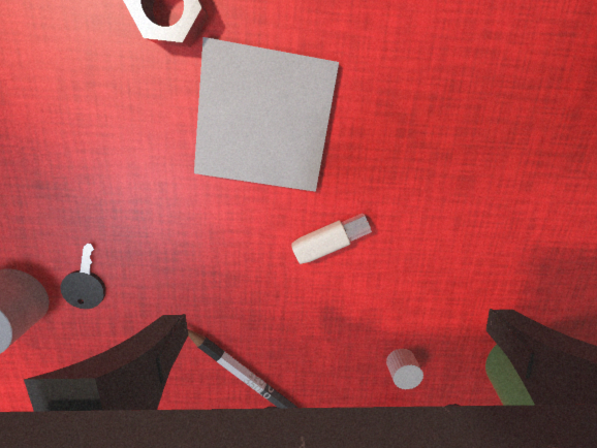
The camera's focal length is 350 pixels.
> The spot at (113, 189) — depth?
212 millimetres
> Can you measure the pencil at (240, 371) to the cap at (404, 369)?
115 millimetres
> Determine whether the cylinder at (3, 310) is positioned at a distance of less than 120 millimetres from the camera. Reply YES or NO.
NO
> For this image, determine the depth of the nut at (144, 8).
171 millimetres
> How far apart are the plug at (330, 238) and the cylinder at (3, 310) in real space, point to point?
191 millimetres
> From where the camera is, is the key at (84, 284) the more distant one compared to the tile at (262, 115)? Reply YES or NO.
YES
> What's the depth of the spot at (567, 211) in this frame?
228 millimetres
> quick q: the plug at (330, 238) farther from cam than the pencil at (240, 371)? Reply YES or NO.
NO
